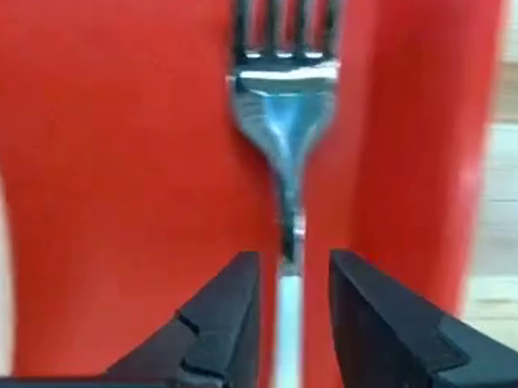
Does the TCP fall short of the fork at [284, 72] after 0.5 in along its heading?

Yep.

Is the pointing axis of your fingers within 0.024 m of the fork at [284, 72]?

Nope.

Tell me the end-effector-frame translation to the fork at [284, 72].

0.1 in left, then 1.5 in up, then 1.1 in forward.

